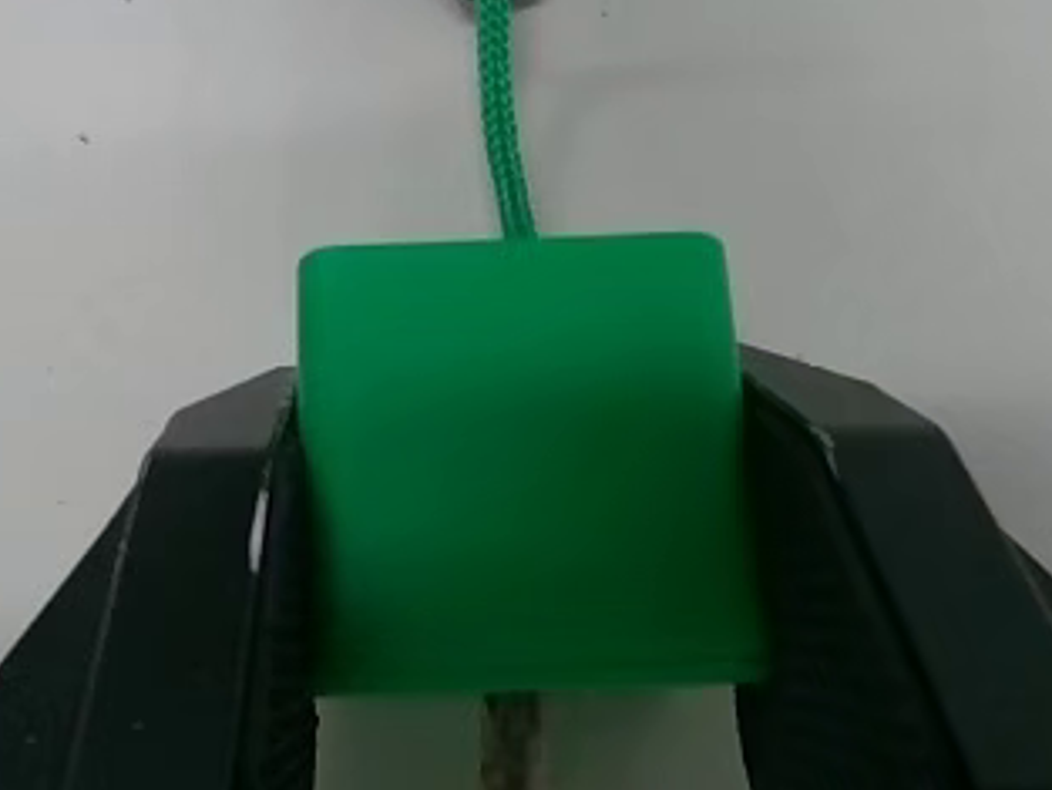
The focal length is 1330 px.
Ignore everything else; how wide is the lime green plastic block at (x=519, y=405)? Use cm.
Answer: Roughly 2.6 centimeters
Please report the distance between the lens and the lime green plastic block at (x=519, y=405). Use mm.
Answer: Roughly 81 millimeters
